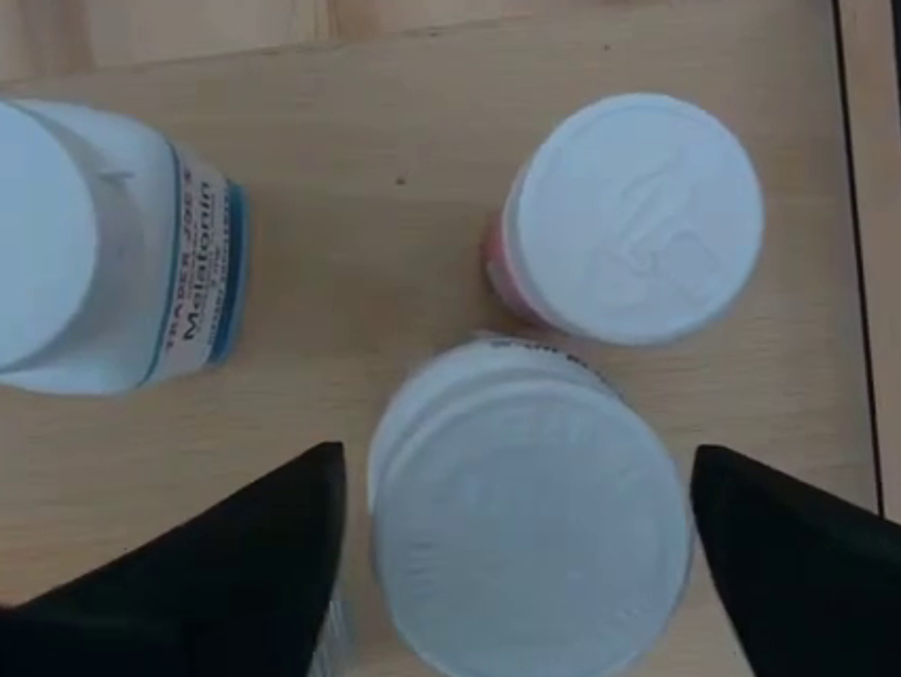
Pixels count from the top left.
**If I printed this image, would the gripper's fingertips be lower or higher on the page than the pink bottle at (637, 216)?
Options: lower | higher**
lower

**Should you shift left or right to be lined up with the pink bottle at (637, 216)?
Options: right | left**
right

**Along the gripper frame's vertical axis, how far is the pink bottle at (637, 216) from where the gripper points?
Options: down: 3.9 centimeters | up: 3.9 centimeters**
up: 3.9 centimeters

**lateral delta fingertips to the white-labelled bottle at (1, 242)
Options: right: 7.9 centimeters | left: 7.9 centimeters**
left: 7.9 centimeters

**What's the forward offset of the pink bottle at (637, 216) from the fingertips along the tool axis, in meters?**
0.017 meters

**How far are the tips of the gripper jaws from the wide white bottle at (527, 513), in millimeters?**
17 millimeters

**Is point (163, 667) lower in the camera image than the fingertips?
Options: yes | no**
yes

